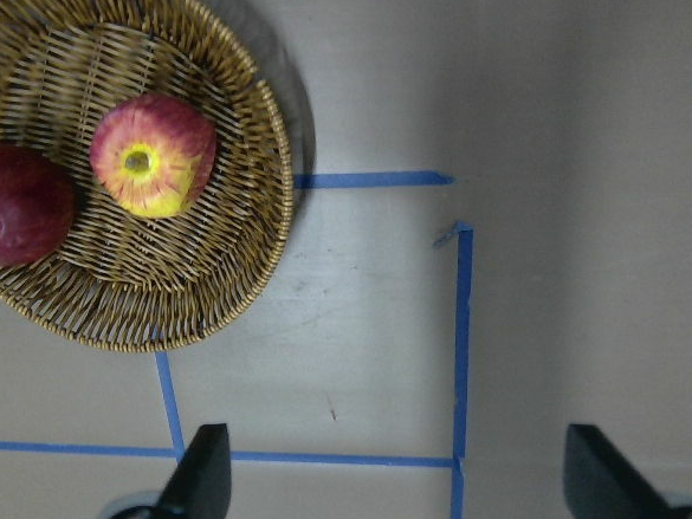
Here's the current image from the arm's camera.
camera depth of the basket located at (161, 297) (millimeters): 405
excess range of the spot at pixel (484, 409) relative to the spot at pixel (657, 101) (millimeters): 93
the spot at pixel (259, 66) camera distance (millimeters): 351
the spot at pixel (528, 79) depth value (millimeters): 338
distance between the basket located at (161, 297) and the spot at pixel (64, 5) (millimeters): 200
